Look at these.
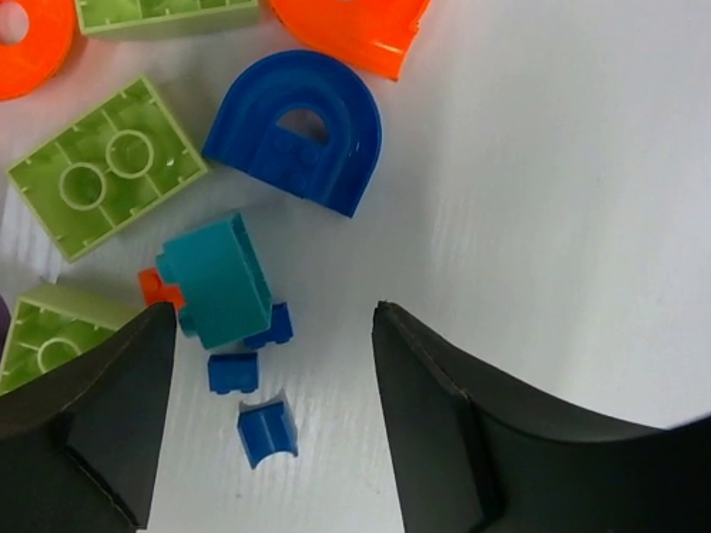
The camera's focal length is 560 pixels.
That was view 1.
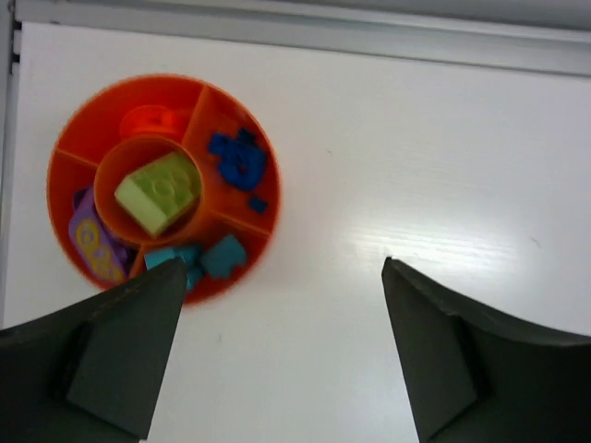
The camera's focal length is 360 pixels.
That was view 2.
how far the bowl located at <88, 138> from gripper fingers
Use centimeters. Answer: Estimated at 17.7 cm.
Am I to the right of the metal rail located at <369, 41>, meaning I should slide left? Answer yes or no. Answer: no
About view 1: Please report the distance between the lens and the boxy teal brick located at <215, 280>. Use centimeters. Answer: 14.8 cm.
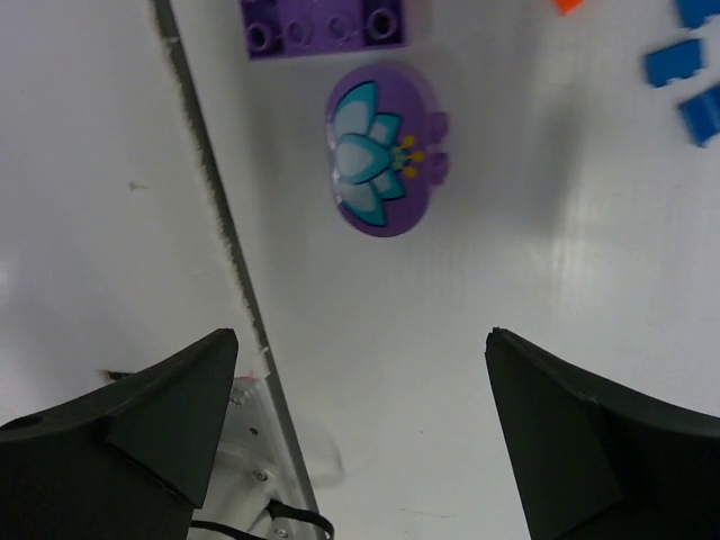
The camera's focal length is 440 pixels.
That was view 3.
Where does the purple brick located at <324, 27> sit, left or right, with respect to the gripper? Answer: Left.
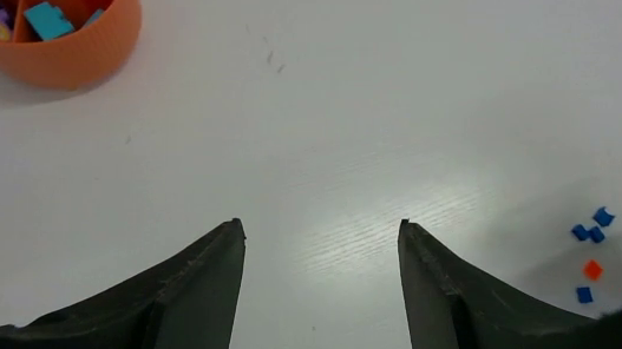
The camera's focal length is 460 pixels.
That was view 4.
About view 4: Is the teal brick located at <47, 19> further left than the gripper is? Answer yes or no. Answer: yes
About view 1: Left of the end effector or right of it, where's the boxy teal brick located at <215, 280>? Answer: Hmm, left.
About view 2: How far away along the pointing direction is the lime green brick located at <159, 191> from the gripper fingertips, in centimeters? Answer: Around 6.6 cm to go.
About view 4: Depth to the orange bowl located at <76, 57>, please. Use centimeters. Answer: I'd say 37.8 cm.
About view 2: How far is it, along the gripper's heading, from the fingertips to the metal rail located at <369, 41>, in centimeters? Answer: That'd be 25.6 cm.
